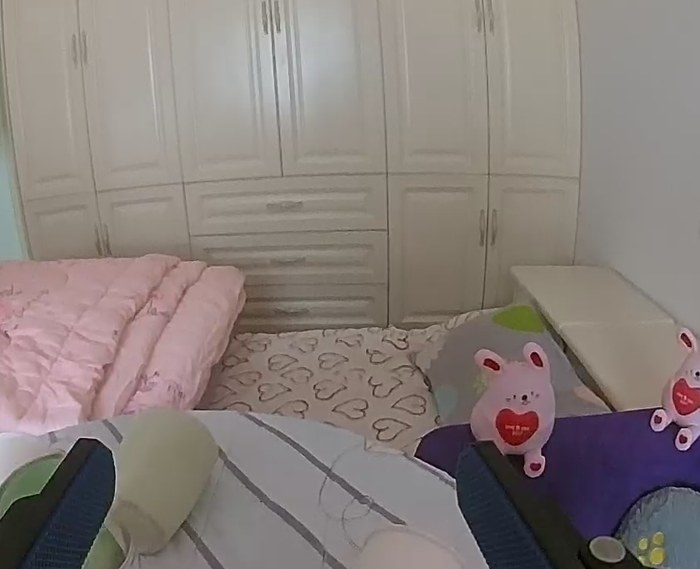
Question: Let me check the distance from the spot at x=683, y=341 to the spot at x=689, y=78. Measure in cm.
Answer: 87.7 cm

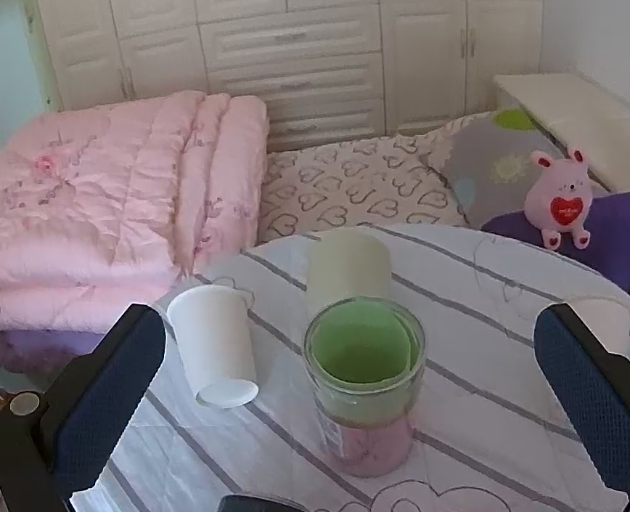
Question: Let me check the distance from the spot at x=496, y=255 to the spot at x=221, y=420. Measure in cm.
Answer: 31.8 cm

